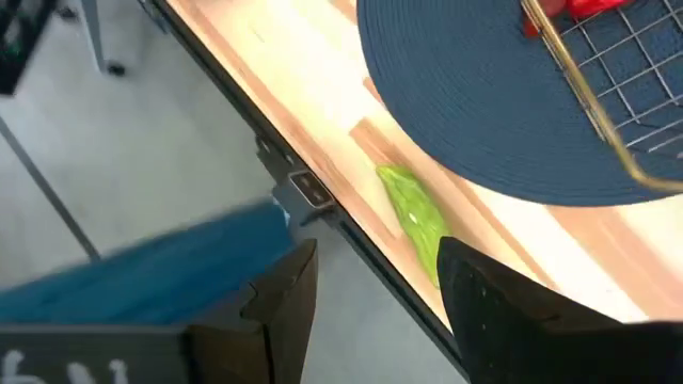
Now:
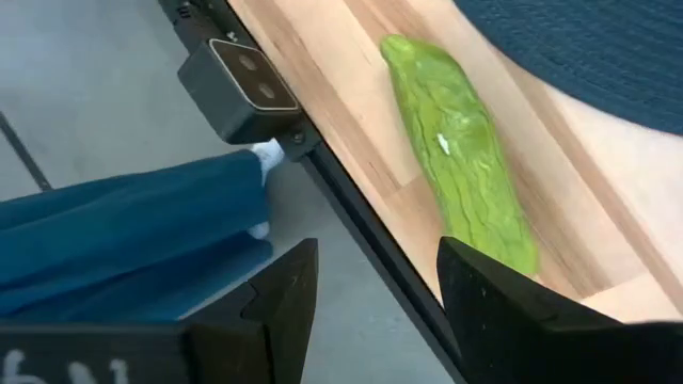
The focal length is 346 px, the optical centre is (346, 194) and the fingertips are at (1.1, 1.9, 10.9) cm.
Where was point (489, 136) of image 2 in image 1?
[435, 213]
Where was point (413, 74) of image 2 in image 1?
[394, 184]
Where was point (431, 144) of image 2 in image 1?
[407, 218]
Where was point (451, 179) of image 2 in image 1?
[419, 235]
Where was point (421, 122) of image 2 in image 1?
[400, 207]
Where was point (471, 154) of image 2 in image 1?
[427, 223]
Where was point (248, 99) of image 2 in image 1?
[311, 204]
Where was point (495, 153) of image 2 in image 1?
[440, 221]
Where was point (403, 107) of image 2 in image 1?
[391, 199]
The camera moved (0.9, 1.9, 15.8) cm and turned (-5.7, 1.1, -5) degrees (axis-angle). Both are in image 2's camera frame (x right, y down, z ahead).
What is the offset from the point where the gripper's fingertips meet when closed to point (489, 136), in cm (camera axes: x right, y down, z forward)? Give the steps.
Match in image 1: (435, 213)
Lens distortion: small
With the camera's turn undone = (435, 213) rotated by (5.7, -1.1, 5) degrees = (427, 186)
Parallax in x = 427 - 489 = -62 px
Pixels from centre = 427 - 346 = 81 px
Depth = (focal length * move right - pixels from centre * move ahead) / parallax = (346 * 0.9 - 81 * 15.8) / (-62) = (311.4 - 1279.8) / (-62) = -968.4 / (-62) = 15.6 cm
Right of the camera = (x - centre x) * depth / focal length = (489 - 346) * 15.6 / 346 = 6.4 cm
Down from the camera = (y - centre y) * depth / focal length = (136 - 194) * 15.6 / 346 = -2.6 cm
Offset = (right, down, depth) - fingertips = (6.4, -2.6, 15.6) - (1.1, 1.9, 10.9) = (5.3, -4.5, 4.7) cm
Would closing now pinch that exact spot? no
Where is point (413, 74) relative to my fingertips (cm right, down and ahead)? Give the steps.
Match in image 1: (394, 184)
Lens distortion: small
With the camera's turn undone = (394, 184) rotated by (5.7, -1.1, 5) degrees = (390, 153)
Parallax in y = 153 - 74 = 79 px
Pixels from centre = 153 - 194 = -41 px
Depth = (focal length * move down - pixels from centre * move ahead) / parallax = (346 * 1.9 - (-41) * 15.8) / 79 = (657.4 - (-647.8)) / 79 = 1305.2 / 79 = 16.5 cm
Right of the camera = (x - centre x) * depth / focal length = (413 - 346) * 16.5 / 346 = 3.2 cm
Down from the camera = (y - centre y) * depth / focal length = (74 - 194) * 16.5 / 346 = -5.7 cm
Offset = (right, down, depth) - fingertips = (3.2, -5.7, 16.5) - (1.1, 1.9, 10.9) = (2.1, -7.6, 5.6) cm
Would closing now pinch that exact spot? no
